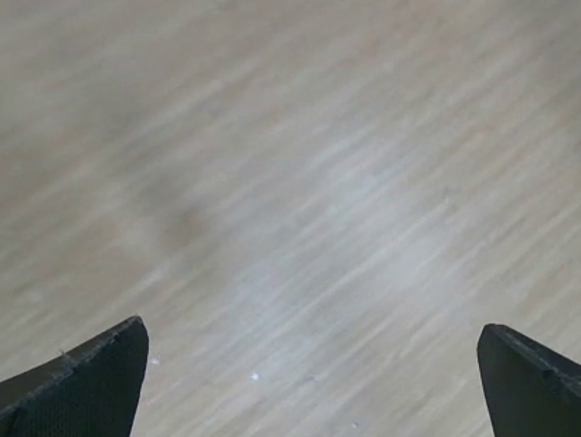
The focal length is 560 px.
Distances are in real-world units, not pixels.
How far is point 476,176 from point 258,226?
155 millimetres

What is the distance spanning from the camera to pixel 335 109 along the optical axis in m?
0.344

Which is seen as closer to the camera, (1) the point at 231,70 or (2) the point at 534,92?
(1) the point at 231,70

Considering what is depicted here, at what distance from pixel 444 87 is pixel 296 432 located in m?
0.241

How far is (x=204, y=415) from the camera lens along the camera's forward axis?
323 mm

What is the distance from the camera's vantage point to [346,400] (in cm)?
35.0

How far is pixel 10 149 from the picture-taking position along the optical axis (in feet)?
0.964

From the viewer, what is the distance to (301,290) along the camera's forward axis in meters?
0.339

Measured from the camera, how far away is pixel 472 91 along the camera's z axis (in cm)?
37.2

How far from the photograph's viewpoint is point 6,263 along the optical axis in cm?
29.4

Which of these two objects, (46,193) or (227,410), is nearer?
(46,193)

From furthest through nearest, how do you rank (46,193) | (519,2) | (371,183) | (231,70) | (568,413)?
(519,2), (371,183), (231,70), (46,193), (568,413)

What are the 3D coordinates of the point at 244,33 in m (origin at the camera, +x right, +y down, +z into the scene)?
(-0.026, -0.104, 0.327)

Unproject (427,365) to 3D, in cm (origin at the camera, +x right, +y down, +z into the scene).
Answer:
(9.3, 10.0, 36.6)

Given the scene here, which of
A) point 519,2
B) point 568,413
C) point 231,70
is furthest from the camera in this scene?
point 519,2

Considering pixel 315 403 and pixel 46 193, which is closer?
pixel 46 193

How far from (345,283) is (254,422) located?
0.334ft

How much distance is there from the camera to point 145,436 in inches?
12.35

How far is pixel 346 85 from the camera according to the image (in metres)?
0.346

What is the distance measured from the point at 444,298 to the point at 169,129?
0.206 meters

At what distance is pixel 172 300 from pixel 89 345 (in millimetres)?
193

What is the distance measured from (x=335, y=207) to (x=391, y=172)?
45mm

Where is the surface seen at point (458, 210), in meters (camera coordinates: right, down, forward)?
(0.113, -0.005, 0.371)
